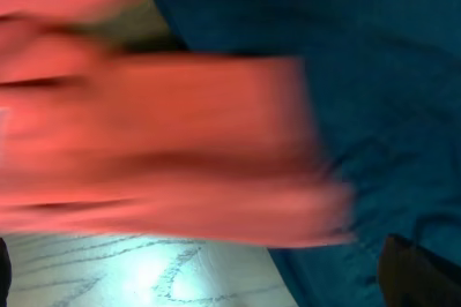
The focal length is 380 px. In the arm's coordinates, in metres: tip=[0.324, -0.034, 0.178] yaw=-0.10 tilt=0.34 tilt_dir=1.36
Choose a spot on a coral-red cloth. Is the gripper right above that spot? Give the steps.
Coral-red cloth: pixel (7, 129)
Spot straight below the gripper: (182, 157)
Offset right in the picture ≈ -0.126 m
Offset up in the picture ≈ 0.018 m
Picture right, in the arm's axes = (cos(yaw), sin(yaw)) = (cos(-0.10), sin(-0.10)) = (0.995, -0.100)
Picture up, in the arm's axes = (-sin(yaw), cos(yaw)) = (0.100, 0.995)
Move = offset right × picture right + offset up × picture up = -0.126 × (0.995, -0.100) + 0.018 × (0.100, 0.995) = (-0.124, 0.031) m
New position = tip + move = (0.324, -0.034) + (-0.124, 0.031) = (0.200, -0.003) m
Distance to move = √((-0.124)² + 0.031²) = 0.128 m
Lined up (within 0.02 m)? 0.128 ≥ 0.02, so no
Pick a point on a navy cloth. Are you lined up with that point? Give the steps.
Navy cloth: pixel (414, 6)
Spot straight below the gripper: (182, 157)
Offset right in the picture ≈ 0.155 m
Offset up in the picture ≈ 0.106 m
Picture right, in the arm's axes = (cos(yaw), sin(yaw)) = (cos(-0.10), sin(-0.10)) = (0.995, -0.100)
Picture up, in the arm's axes = (-sin(yaw), cos(yaw)) = (0.100, 0.995)
Move = offset right × picture right + offset up × picture up = 0.155 × (0.995, -0.100) + 0.106 × (0.100, 0.995) = (0.165, 0.090) m
New position = tip + move = (0.324, -0.034) + (0.165, 0.090) = (0.489, 0.056) m
Distance to move = √(0.165² + 0.090²) = 0.188 m
Lined up (within 0.02 m)? 0.188 ≥ 0.02, so no
